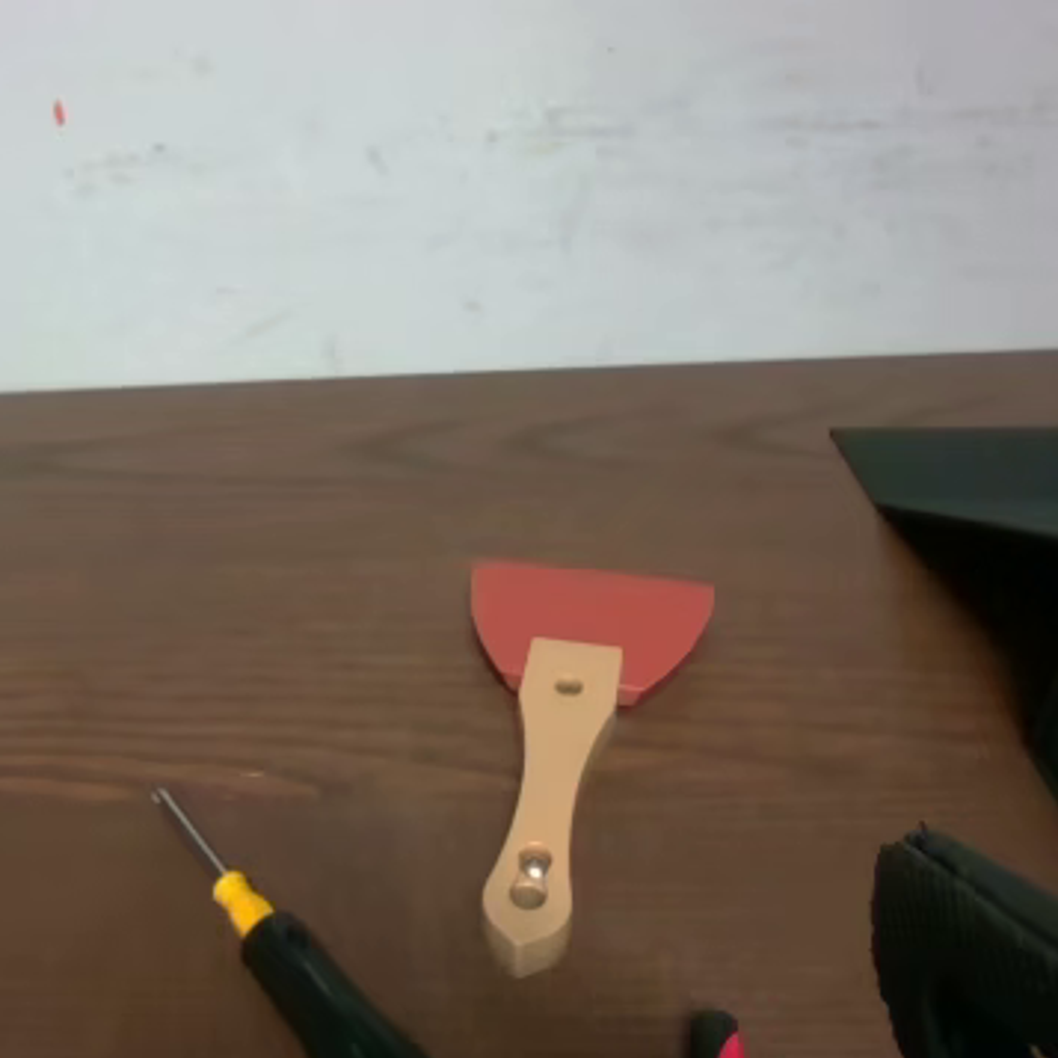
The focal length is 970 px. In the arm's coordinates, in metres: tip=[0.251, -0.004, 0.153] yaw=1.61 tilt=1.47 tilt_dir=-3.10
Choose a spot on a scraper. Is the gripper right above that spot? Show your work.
Scraper: pixel (561, 739)
Going straight down, the gripper lands: below the picture
Error right in the picture: about 0.043 m
Error up in the picture: about 0.169 m
Picture right, in the arm's axes = (cos(yaw), sin(yaw)) = (cos(1.61), sin(1.61)) = (-0.039, 0.999)
Picture up, in the arm's axes = (-sin(yaw), cos(yaw)) = (-0.999, -0.039)
Move = error right * picture right + error up * picture up = 0.043 * (-0.039, 0.999) + 0.169 * (-0.999, -0.039) = (-0.171, 0.036) m
New position = tip + move = (0.251, -0.004) + (-0.171, 0.036) = (0.080, 0.032) m
Distance to move = sqrt((-0.171)^2 + 0.036^2) = 0.175 m
Lined up (within 0.02 m)? 0.175 >= 0.02, so no
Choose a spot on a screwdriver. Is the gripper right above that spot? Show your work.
Screwdriver: pixel (288, 949)
Going straight down, the gripper lands: below the picture
Error right in the picture: about -0.039 m
Error up in the picture: about 0.096 m
Picture right, in the arm's axes = (cos(yaw), sin(yaw)) = (cos(1.61), sin(1.61)) = (-0.039, 0.999)
Picture up, in the arm's axes = (-sin(yaw), cos(yaw)) = (-0.999, -0.039)
Move = error right * picture right + error up * picture up = -0.039 * (-0.039, 0.999) + 0.096 * (-0.999, -0.039) = (-0.094, -0.043) m
New position = tip + move = (0.251, -0.004) + (-0.094, -0.043) = (0.157, -0.047) m
Distance to move = sqrt((-0.094)^2 + (-0.043)^2) = 0.103 m
Lined up (within 0.02 m)? 0.103 >= 0.02, so no
